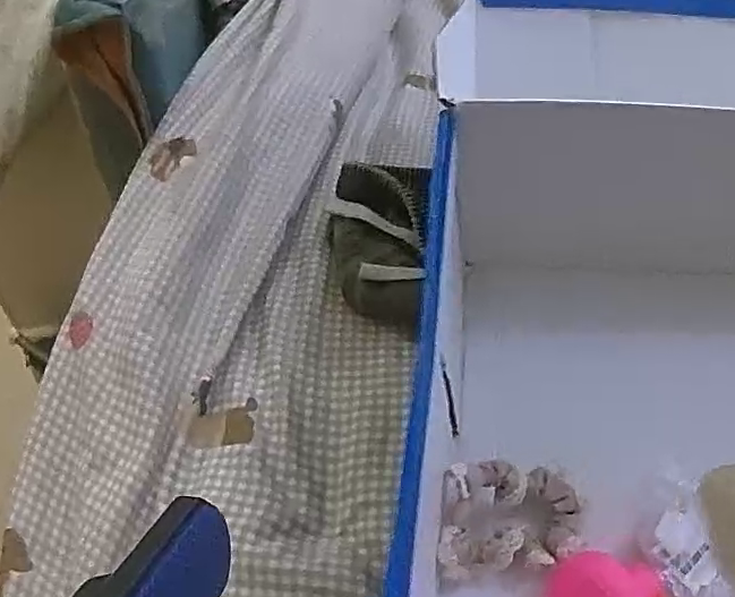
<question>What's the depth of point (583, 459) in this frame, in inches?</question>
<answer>13 in</answer>
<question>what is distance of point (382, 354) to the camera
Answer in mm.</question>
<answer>419 mm</answer>
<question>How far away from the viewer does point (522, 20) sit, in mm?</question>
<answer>498 mm</answer>
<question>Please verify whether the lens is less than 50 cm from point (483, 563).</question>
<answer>yes</answer>
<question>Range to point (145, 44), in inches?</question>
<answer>20 in</answer>
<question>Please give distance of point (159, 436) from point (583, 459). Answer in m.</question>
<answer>0.24 m</answer>
